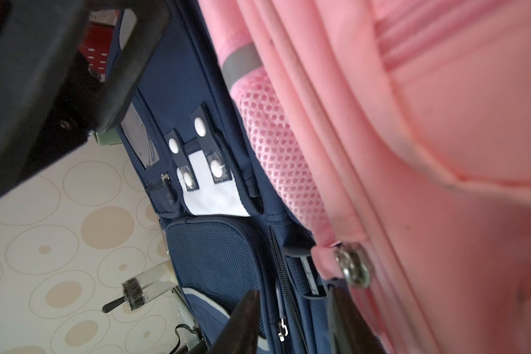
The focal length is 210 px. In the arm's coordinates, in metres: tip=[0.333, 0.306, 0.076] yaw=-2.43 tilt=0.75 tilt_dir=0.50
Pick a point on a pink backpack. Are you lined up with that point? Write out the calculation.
Pink backpack: pixel (435, 66)
Going straight down, the gripper lands at: (335, 263)
Gap right in the picture: about 0.038 m
Gap up in the picture: about 0.086 m
Picture right, in the arm's axes = (cos(yaw), sin(yaw)) = (cos(-2.43), sin(-2.43)) = (-0.757, -0.653)
Picture up, in the arm's axes = (-sin(yaw), cos(yaw)) = (0.653, -0.757)
Move = gap right * picture right + gap up * picture up = 0.038 * (-0.757, -0.653) + 0.086 * (0.653, -0.757) = (0.027, -0.090) m
Target = tip + move = (0.333, 0.306) + (0.027, -0.090) = (0.360, 0.216) m
Distance to move = sqrt(0.027^2 + (-0.090)^2) = 0.094 m
Lined up (within 0.02 m)? 0.094 >= 0.02, so no
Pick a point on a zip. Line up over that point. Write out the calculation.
Zip: pixel (278, 260)
Going straight down, the gripper lands at: (335, 263)
Gap right in the picture: about -0.045 m
Gap up in the picture: about -0.020 m
Picture right, in the arm's axes = (cos(yaw), sin(yaw)) = (cos(-2.43), sin(-2.43)) = (-0.757, -0.653)
Picture up, in the arm's axes = (-sin(yaw), cos(yaw)) = (0.653, -0.757)
Move = gap right * picture right + gap up * picture up = -0.045 * (-0.757, -0.653) + (-0.020) * (0.653, -0.757) = (0.021, 0.045) m
Target = tip + move = (0.333, 0.306) + (0.021, 0.045) = (0.354, 0.351) m
Distance to move = sqrt(0.021^2 + 0.045^2) = 0.050 m
Lined up already (within 0.02 m)? 0.050 >= 0.02, so no
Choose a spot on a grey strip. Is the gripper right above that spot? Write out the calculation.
Grey strip: pixel (243, 61)
Going straight down, the gripper lands at: (335, 263)
Gap right in the picture: about -0.020 m
Gap up in the picture: about 0.092 m
Picture right, in the arm's axes = (cos(yaw), sin(yaw)) = (cos(-2.43), sin(-2.43)) = (-0.757, -0.653)
Picture up, in the arm's axes = (-sin(yaw), cos(yaw)) = (0.653, -0.757)
Move = gap right * picture right + gap up * picture up = -0.020 * (-0.757, -0.653) + 0.092 * (0.653, -0.757) = (0.075, -0.057) m
Target = tip + move = (0.333, 0.306) + (0.075, -0.057) = (0.408, 0.249) m
Distance to move = sqrt(0.075^2 + (-0.057)^2) = 0.094 m
Lined up (within 0.02 m)? 0.094 >= 0.02, so no
